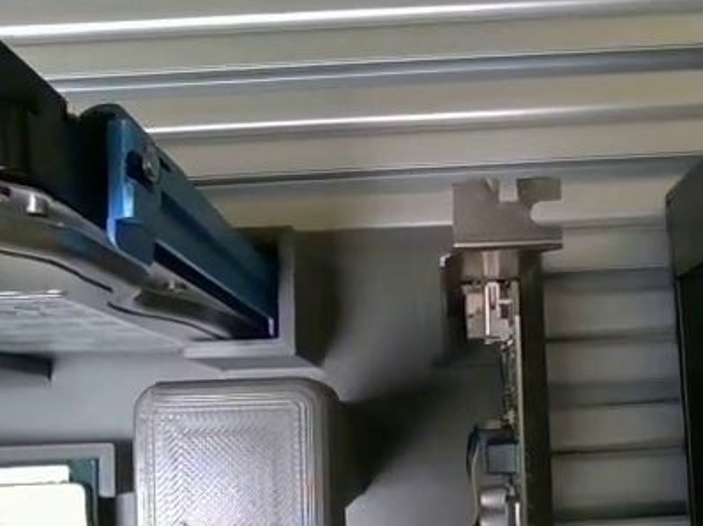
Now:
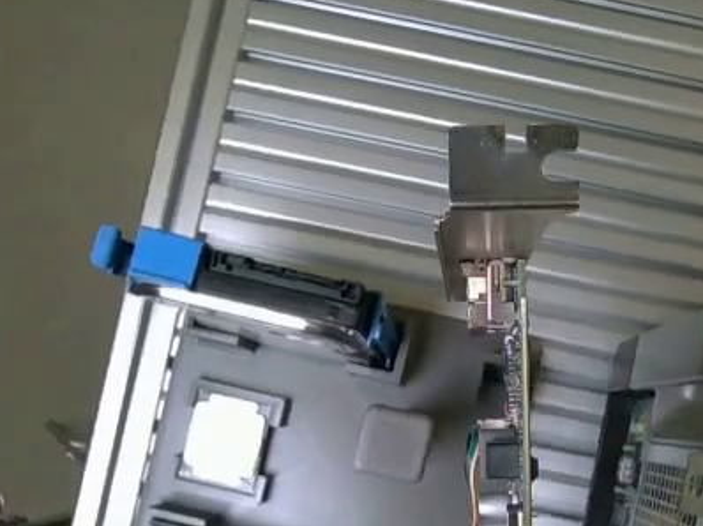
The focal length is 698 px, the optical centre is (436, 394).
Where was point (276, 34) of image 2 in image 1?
out of view
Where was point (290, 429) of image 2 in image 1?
[142, 493]
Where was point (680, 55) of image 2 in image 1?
out of view
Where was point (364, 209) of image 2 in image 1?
[181, 94]
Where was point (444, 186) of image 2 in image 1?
[301, 20]
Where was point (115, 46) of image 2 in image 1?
out of view
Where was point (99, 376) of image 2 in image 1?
hidden
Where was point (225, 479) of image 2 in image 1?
out of view
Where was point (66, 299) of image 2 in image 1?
out of view
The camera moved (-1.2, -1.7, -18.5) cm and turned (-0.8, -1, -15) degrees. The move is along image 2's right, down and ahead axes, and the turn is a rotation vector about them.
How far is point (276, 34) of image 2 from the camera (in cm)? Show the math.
In image 1: out of view, so can't triangulate
Estimated depth ≈ 44.2 cm
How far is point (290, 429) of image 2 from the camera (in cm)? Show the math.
In image 1: (142, 493)
Lens distortion: small
Corrected for the turn = (142, 493) rotated by (0.8, 1, 15) degrees = (142, 405)
Disparity in x = 142 − 290 = -148 px
Pixels from centre = 142 − 436 = -294 px
Depth = (focal length × move right − pixels from centre × move ahead) ÷ disparity = (698 × (-1.2) − (-294) × (-18.5)) ÷ (-148) = (-837.6 − 5439) ÷ (-148) = -6276.6 ÷ (-148) = 42.4 cm
